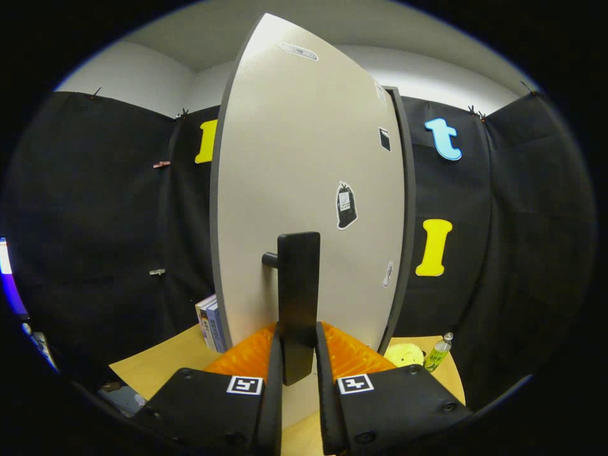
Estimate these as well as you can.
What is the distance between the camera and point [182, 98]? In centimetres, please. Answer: 95.2 centimetres
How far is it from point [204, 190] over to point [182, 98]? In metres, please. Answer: 0.877 metres
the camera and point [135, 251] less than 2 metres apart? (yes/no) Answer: yes
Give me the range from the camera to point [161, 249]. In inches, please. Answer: 36.5 inches
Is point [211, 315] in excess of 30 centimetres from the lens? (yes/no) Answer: yes
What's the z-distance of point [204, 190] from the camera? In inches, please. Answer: 36.7 inches
